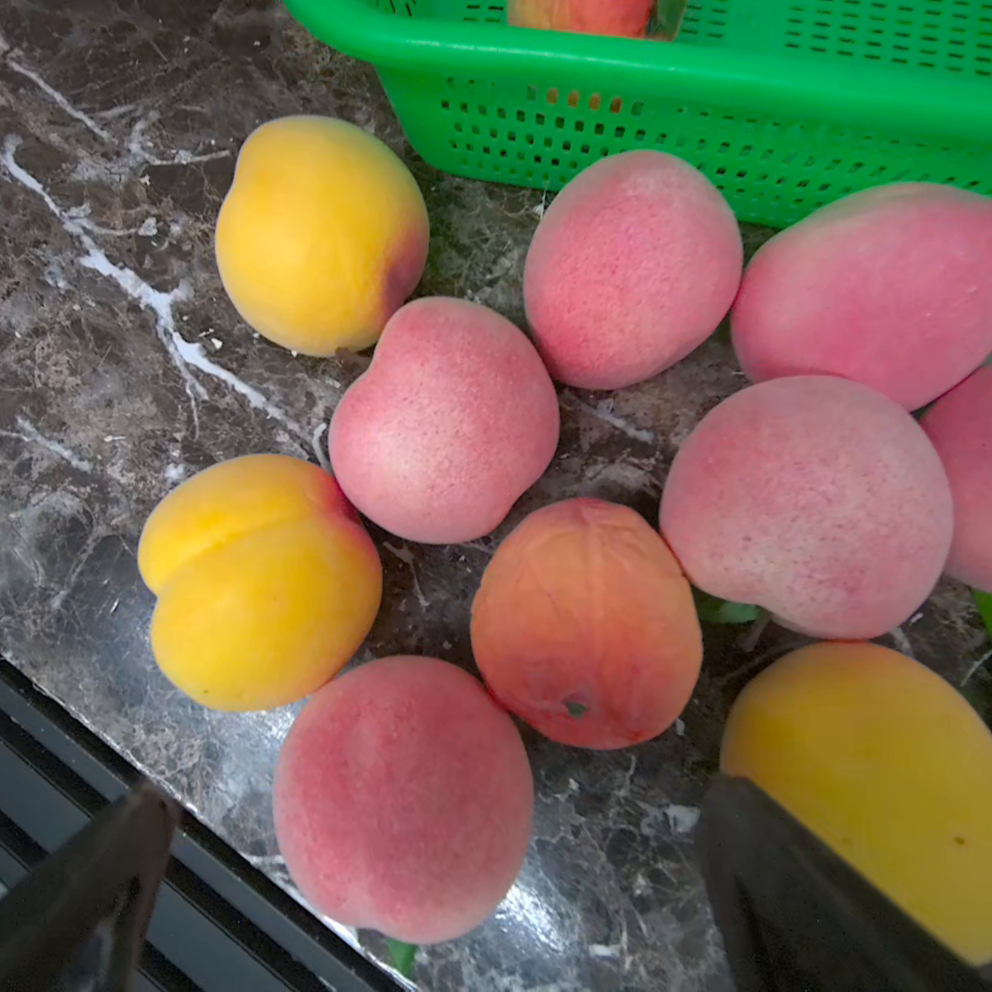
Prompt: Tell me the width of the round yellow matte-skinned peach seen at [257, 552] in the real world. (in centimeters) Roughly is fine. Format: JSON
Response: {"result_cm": 7}

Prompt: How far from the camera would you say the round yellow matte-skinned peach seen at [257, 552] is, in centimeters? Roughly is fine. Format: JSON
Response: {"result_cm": 17}

